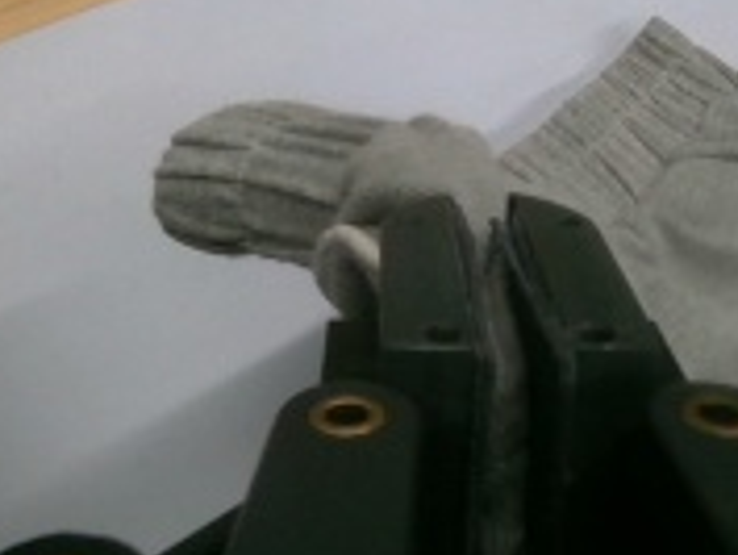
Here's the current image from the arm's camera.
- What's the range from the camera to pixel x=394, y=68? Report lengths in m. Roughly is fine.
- 0.33 meters
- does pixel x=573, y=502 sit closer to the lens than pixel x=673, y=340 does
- yes
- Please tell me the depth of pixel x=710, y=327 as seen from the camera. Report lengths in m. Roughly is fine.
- 0.30 meters
